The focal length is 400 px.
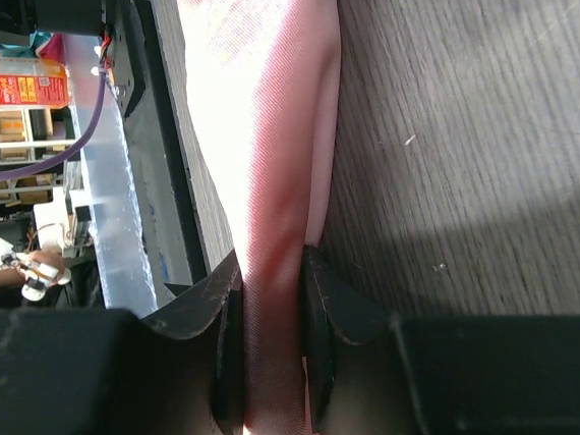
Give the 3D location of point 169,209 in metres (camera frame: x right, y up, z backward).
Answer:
(-0.093, 0.006, -0.306)

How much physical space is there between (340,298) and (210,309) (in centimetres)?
2.9

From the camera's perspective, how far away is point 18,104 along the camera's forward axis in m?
0.67

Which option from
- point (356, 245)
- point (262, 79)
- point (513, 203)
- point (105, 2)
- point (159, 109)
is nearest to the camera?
point (513, 203)

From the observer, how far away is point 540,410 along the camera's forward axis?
1.18 inches

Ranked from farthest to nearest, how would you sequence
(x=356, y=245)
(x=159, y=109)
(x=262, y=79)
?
1. (x=159, y=109)
2. (x=356, y=245)
3. (x=262, y=79)

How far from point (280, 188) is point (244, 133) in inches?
0.71

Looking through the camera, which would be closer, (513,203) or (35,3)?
(513,203)

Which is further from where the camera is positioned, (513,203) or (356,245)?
(356,245)

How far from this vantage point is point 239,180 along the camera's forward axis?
110 mm

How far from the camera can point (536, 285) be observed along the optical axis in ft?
0.28

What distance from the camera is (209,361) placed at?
0.202 feet

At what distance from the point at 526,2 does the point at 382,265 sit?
75mm

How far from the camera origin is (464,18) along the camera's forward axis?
0.290 feet

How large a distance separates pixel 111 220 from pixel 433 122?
0.52 meters

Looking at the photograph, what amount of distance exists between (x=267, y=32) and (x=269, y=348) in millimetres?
87

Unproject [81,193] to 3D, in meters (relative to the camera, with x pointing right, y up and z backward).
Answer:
(-0.414, 0.049, -0.782)

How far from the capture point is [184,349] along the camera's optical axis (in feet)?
0.15

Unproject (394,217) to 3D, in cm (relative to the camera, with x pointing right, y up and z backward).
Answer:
(3.0, 0.0, -11.5)

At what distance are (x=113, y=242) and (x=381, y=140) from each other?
1.697 feet

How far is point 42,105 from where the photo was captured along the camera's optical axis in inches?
27.24

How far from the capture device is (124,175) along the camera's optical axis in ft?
1.37

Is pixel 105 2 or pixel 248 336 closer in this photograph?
pixel 248 336
